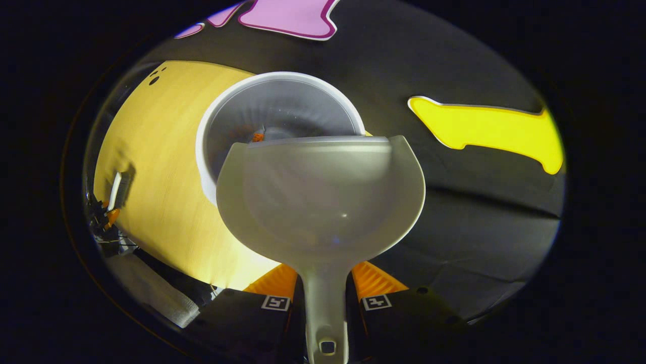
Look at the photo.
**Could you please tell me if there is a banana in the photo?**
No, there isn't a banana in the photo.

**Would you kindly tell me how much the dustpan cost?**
I can't tell its price from the photo.

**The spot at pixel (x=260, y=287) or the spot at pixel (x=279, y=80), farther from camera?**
spot at pixel (x=279, y=80)

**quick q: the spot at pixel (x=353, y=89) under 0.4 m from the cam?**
Yes

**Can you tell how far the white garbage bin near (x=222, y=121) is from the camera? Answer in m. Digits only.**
0.177

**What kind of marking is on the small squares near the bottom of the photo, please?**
Black-and-white fiducial marker patterns

